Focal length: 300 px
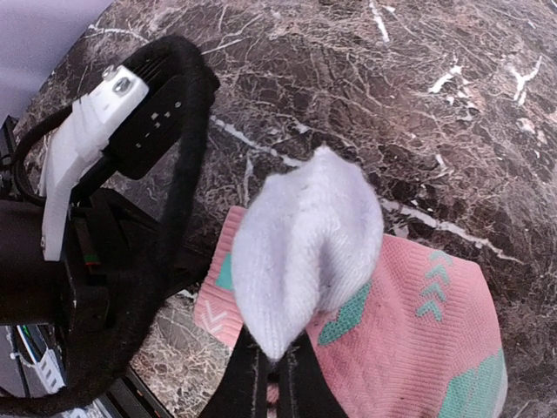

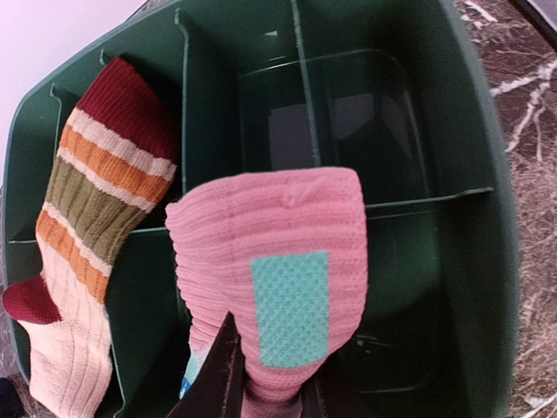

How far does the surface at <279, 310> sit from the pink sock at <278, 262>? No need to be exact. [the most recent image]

1 cm

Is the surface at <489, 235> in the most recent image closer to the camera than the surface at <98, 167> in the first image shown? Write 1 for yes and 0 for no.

1

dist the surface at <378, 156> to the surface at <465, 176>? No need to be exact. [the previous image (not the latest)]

6 cm

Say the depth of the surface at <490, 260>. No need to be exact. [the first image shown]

15 cm

